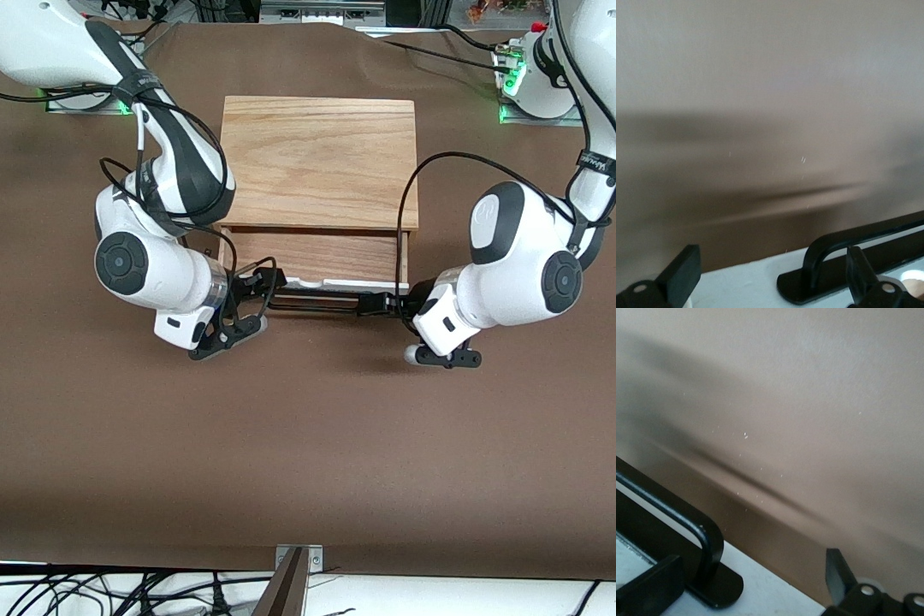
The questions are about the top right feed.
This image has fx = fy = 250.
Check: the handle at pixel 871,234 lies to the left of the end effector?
No

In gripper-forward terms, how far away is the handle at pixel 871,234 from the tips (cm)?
Approximately 6.8 cm.

